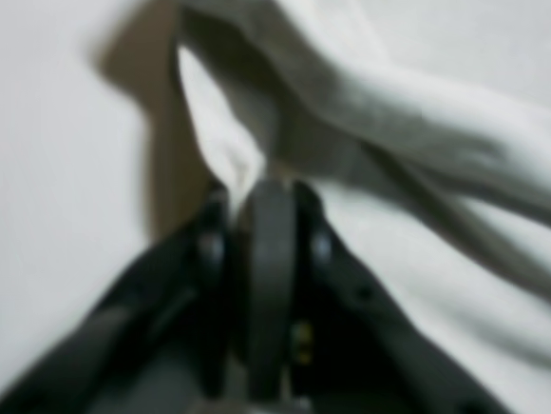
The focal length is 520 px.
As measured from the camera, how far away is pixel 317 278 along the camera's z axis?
3.77 inches

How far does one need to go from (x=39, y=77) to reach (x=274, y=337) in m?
0.089

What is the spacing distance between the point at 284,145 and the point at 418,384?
0.248 feet

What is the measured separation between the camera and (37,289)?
4.99 inches

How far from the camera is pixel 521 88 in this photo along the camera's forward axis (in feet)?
0.463

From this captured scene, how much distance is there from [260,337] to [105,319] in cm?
3.4

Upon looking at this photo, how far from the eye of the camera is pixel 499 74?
141 millimetres

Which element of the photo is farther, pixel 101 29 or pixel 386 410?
pixel 101 29

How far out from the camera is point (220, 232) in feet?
0.338

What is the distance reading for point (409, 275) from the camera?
0.133 metres

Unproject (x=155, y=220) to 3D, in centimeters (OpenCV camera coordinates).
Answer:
(-3.1, 0.4, 13.0)

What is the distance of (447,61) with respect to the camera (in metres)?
0.141

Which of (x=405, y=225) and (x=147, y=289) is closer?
(x=147, y=289)

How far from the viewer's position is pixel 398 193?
134 millimetres

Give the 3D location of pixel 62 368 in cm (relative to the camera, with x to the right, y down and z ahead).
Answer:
(-2.8, 2.1, 6.5)

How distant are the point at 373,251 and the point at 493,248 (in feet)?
0.103

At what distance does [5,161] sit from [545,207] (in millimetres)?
137

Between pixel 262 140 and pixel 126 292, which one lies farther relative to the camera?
pixel 262 140

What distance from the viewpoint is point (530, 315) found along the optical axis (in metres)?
0.134

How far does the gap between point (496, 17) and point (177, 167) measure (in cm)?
9.3

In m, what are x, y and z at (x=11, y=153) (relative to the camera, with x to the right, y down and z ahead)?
(-0.067, -0.013, 0.128)
